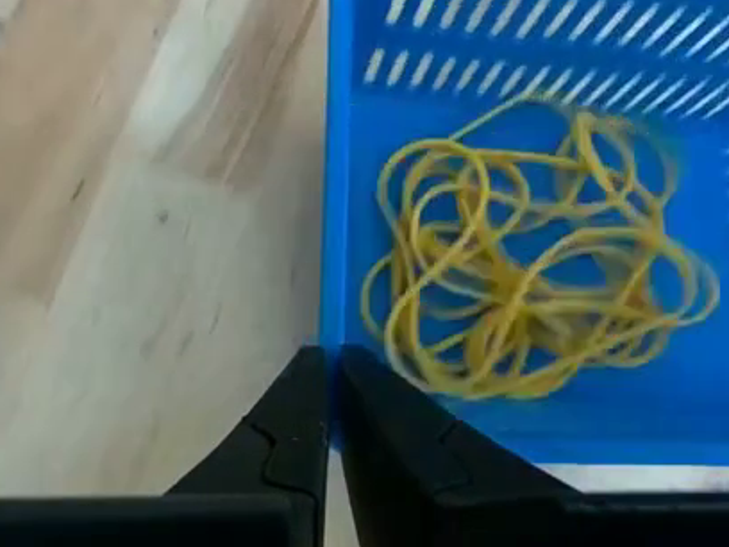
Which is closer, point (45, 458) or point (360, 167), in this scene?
point (45, 458)

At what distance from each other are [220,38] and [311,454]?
0.526 feet

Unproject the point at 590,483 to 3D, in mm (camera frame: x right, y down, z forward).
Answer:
(67, 63, 184)

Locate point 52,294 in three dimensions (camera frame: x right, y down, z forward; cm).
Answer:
(-8.0, 0.5, 14.1)

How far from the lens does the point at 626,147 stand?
0.20m

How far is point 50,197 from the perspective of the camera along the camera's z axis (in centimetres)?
14.9

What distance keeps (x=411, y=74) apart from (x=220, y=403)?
113 millimetres

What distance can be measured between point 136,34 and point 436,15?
9.1 cm

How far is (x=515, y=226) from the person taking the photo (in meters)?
0.19

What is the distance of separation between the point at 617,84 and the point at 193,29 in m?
0.14

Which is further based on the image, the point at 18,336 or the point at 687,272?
the point at 687,272

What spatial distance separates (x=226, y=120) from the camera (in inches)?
7.00

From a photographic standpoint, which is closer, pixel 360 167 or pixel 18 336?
pixel 18 336

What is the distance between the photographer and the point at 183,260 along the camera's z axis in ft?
0.52

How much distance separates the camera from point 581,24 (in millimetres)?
172

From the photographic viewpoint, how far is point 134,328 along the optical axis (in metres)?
0.15

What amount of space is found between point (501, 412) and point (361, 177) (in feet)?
0.25

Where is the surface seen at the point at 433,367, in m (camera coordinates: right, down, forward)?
(0.018, 0.026, 0.164)

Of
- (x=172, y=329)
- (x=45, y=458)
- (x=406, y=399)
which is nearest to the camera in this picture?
(x=406, y=399)

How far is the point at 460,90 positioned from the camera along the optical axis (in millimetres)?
190

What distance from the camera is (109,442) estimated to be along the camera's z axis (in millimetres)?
135

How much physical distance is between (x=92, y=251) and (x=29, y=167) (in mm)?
30

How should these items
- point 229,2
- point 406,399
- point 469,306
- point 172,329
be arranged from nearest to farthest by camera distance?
point 406,399 < point 172,329 < point 469,306 < point 229,2
